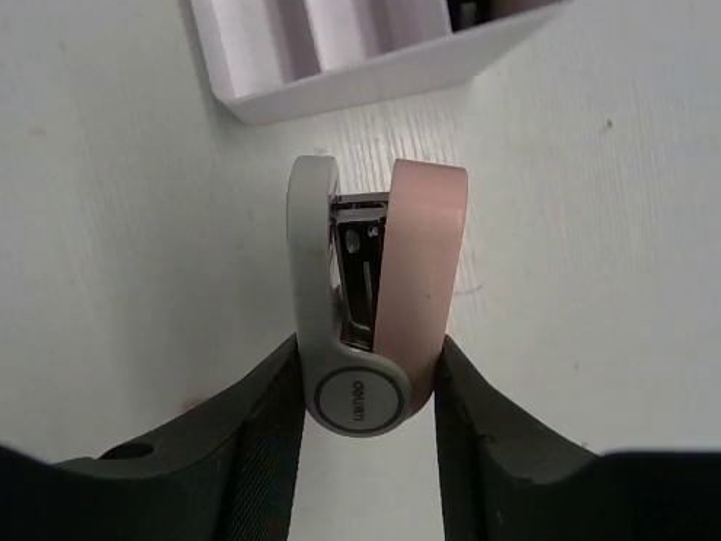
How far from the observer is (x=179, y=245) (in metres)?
0.336

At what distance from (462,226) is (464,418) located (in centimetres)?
4.2

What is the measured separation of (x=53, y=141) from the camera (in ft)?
1.075

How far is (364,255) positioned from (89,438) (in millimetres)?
290

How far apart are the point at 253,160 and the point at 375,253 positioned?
0.230 metres

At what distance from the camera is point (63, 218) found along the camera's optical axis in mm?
331

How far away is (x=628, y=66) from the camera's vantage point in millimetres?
344

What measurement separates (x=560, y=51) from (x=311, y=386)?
295mm

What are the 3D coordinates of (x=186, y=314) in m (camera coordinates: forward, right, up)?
(0.340, -0.101, -0.026)

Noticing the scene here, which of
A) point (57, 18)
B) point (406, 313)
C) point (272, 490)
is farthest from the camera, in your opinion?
point (57, 18)

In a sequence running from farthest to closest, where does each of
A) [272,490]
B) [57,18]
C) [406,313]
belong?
[57,18]
[406,313]
[272,490]

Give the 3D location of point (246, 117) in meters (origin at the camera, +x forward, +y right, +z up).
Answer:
(0.304, -0.059, 0.080)

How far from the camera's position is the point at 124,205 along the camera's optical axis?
33.3cm

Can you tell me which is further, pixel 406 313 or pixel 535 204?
pixel 535 204

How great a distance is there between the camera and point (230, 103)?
26.9 cm

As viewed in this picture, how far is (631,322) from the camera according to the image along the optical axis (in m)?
0.358

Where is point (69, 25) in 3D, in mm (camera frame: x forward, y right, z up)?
(323, -160, 135)

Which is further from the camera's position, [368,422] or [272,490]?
[368,422]

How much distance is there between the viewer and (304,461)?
13.85 inches

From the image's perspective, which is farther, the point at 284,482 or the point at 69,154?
the point at 69,154

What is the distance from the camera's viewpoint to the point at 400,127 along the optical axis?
0.339 m

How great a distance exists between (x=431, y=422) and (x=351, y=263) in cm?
25.4

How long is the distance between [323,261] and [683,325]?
33.0 cm
